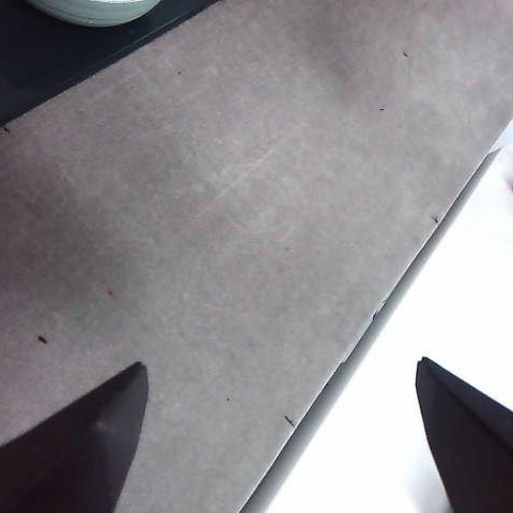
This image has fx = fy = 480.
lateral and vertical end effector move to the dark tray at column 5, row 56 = 16.4 cm to the left / 8.2 cm up
